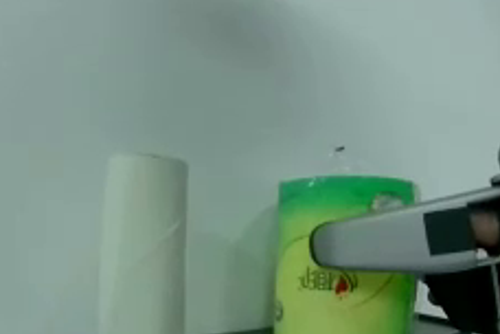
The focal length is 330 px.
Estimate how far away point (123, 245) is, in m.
0.13
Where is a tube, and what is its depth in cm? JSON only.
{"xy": [143, 266], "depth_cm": 13.1}
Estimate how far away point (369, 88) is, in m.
0.31
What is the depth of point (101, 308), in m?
0.13
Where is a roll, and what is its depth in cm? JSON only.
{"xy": [338, 304], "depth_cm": 17.1}
